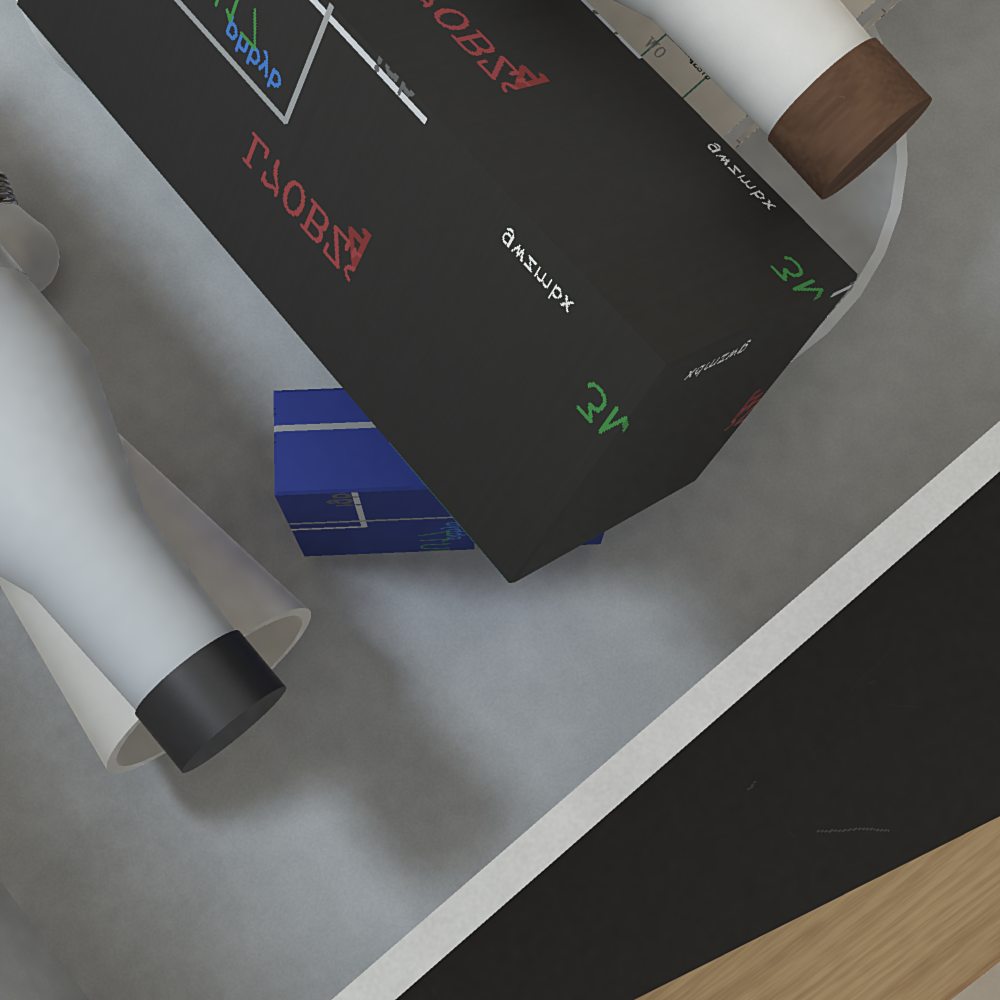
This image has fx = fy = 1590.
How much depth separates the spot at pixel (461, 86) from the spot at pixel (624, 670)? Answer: 5.0 inches
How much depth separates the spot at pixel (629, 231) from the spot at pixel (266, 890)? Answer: 4.7 inches
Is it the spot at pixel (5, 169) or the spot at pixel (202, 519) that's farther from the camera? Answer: the spot at pixel (5, 169)
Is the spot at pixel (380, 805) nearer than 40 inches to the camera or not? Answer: yes
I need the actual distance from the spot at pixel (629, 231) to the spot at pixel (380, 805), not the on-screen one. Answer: 7.7 inches
